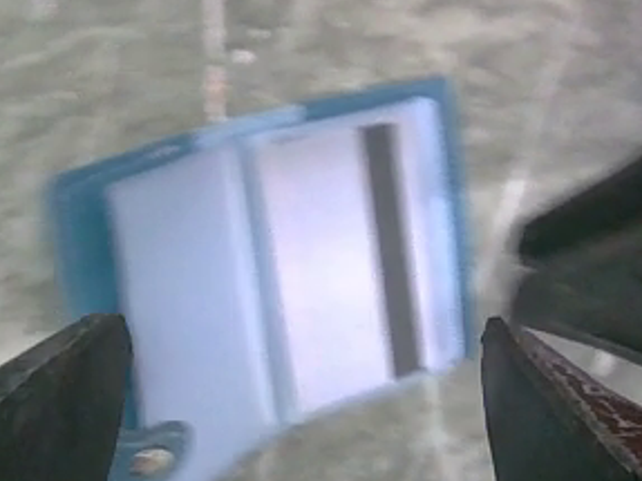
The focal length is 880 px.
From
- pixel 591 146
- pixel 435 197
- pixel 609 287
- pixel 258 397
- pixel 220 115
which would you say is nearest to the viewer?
pixel 609 287

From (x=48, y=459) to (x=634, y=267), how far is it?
159mm

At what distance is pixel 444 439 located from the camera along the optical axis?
1.070ft

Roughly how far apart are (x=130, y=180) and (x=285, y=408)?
92 millimetres

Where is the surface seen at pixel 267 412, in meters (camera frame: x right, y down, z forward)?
(-0.017, 0.056, 0.287)

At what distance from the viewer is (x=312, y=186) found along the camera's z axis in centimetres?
28.2

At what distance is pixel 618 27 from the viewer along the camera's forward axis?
1.106 ft

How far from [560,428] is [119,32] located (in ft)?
0.582

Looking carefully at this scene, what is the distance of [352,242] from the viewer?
0.293m

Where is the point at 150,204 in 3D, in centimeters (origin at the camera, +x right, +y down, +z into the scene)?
(-5.0, -1.0, 25.7)

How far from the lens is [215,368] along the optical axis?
0.276 meters

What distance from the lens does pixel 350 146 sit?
0.940 feet

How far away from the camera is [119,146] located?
0.250 meters

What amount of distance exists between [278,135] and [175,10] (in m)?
0.049

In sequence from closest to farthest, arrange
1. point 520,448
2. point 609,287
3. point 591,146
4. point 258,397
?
1. point 520,448
2. point 609,287
3. point 258,397
4. point 591,146

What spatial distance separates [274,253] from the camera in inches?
11.00

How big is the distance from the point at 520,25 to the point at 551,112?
0.117 ft

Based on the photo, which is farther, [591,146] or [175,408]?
[591,146]

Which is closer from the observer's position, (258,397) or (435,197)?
(258,397)

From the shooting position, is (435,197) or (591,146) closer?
(435,197)

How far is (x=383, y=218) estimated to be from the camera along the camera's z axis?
29.8cm

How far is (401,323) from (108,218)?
11.1cm

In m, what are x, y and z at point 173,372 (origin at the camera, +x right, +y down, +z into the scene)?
(-0.045, 0.040, 0.269)
